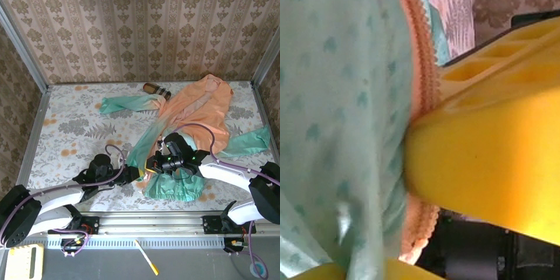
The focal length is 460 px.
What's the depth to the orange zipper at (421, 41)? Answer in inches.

3.6 in

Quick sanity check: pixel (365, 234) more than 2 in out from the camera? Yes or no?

yes

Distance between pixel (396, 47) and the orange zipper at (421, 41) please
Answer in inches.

0.3 in

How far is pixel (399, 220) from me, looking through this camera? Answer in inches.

3.6 in

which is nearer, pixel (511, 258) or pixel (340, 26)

pixel (340, 26)

